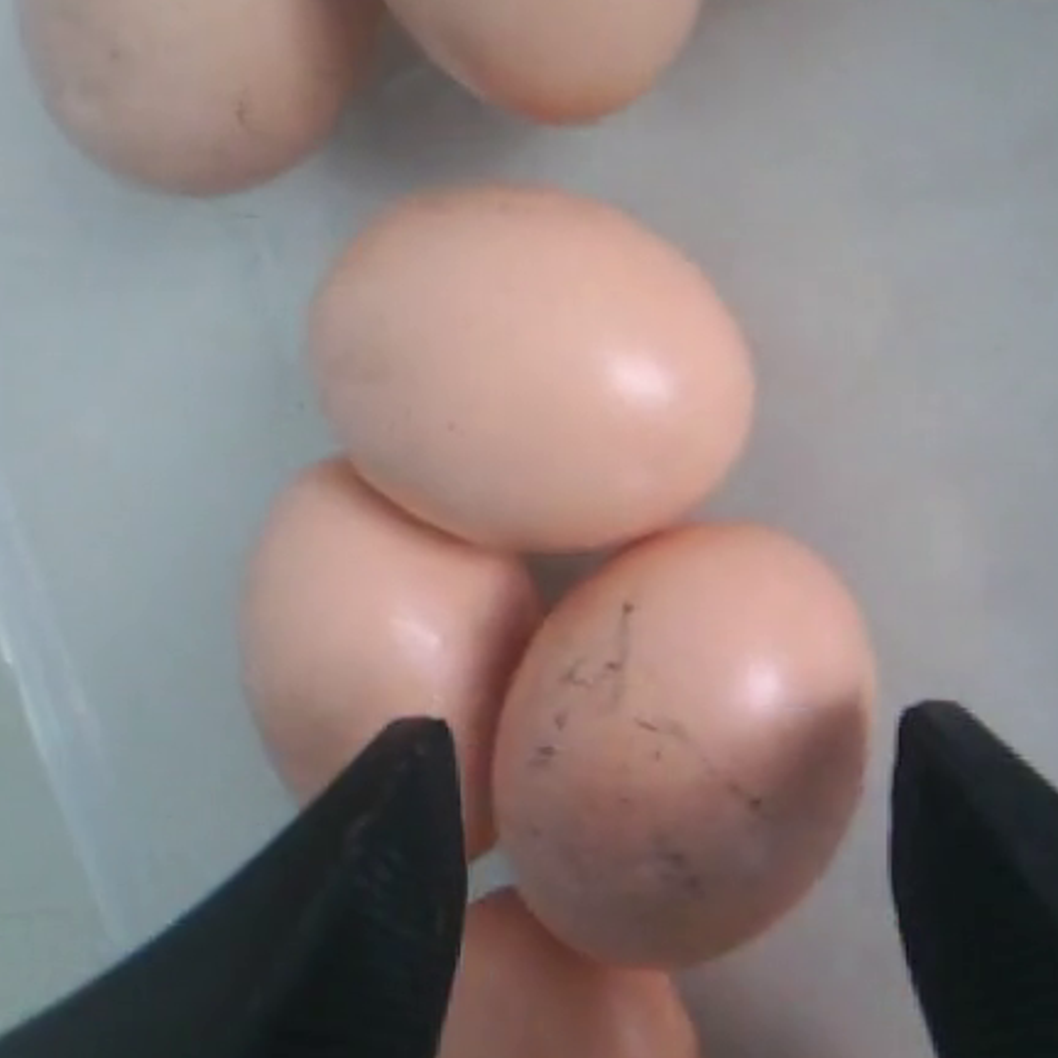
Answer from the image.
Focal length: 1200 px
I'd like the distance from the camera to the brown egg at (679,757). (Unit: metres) About 0.13 metres.
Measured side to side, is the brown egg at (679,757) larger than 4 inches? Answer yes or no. No.
